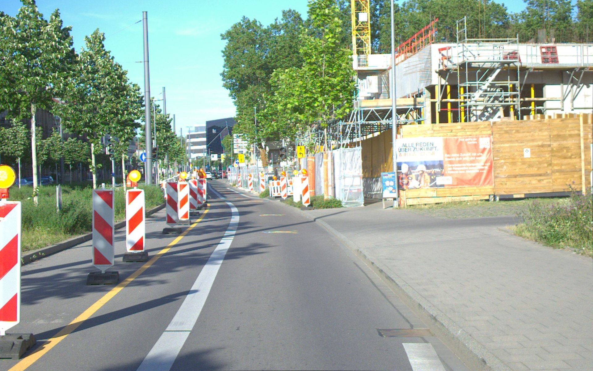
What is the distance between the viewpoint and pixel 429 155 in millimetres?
36219

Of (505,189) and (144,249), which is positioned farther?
(505,189)

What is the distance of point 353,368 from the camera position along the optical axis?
8501 mm

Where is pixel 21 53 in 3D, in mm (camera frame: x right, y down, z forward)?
(-6412, -3002, 24870)

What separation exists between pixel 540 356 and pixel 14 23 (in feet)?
65.5

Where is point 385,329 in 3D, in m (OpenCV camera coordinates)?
(0.91, 1.46, 10.54)

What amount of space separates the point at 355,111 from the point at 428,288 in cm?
2968

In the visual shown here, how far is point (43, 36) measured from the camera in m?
26.0

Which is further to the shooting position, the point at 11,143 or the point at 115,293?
the point at 11,143

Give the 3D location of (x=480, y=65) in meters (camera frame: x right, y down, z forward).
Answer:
(8.97, -5.56, 50.98)

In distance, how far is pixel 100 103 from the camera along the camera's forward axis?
3587 cm

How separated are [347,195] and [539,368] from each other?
34515 mm

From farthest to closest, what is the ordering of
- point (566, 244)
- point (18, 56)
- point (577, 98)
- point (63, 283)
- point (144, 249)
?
point (577, 98), point (18, 56), point (144, 249), point (566, 244), point (63, 283)

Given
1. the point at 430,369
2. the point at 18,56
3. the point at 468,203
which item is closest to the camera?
the point at 430,369

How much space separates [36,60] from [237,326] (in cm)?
1581

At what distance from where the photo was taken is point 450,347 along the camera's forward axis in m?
9.54

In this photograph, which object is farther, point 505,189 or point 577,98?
point 577,98

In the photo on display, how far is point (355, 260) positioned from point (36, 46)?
34.6ft

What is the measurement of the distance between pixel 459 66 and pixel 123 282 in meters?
40.8

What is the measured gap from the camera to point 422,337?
33.5 feet

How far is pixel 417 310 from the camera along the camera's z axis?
1179 centimetres

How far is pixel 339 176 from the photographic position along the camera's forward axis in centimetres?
4282

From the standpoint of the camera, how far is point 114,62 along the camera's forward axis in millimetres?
34899
